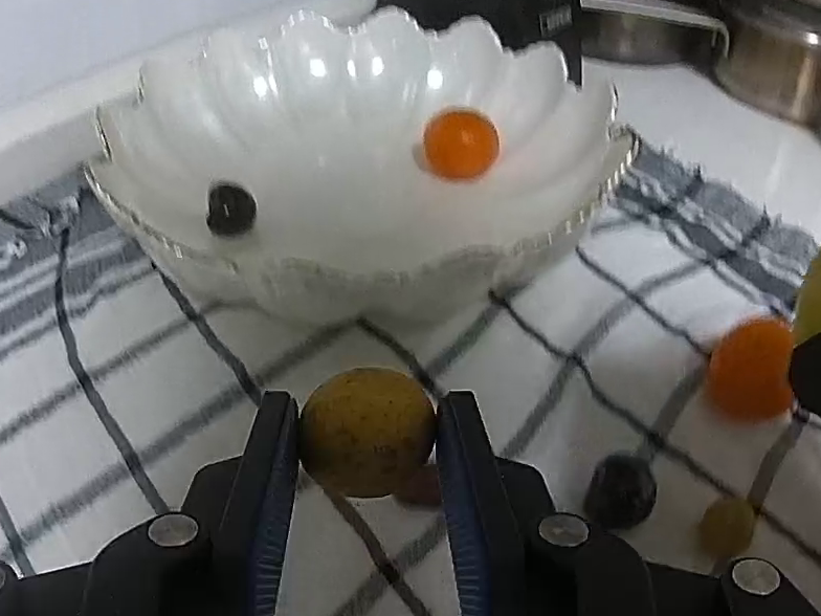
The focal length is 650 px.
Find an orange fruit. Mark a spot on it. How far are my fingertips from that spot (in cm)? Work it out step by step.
Where the fingertips would meet: at (365, 414), depth ≈ 13.1 cm
Orange fruit: at (461, 145), depth ≈ 36.3 cm
Forward = object depth − fingertip depth = 36.3 − 13.1 = 23.2 cm
Right of the fingertips ≈ 5.4 cm
Down from the fingertips ≈ -9.3 cm
Total distance = √(forward² + right² + down²) = √(23.2² + 5.4² + (-9.3)²) = 25.6 cm
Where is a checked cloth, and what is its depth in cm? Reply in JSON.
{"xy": [8, 425], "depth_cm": 25.1}
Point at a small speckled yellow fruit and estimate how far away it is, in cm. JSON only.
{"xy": [367, 431], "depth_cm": 11.4}
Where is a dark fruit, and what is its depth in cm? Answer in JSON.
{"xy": [621, 490], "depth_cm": 20.3}
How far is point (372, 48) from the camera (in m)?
0.44
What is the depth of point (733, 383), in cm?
23.4
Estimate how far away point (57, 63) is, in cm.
38.4
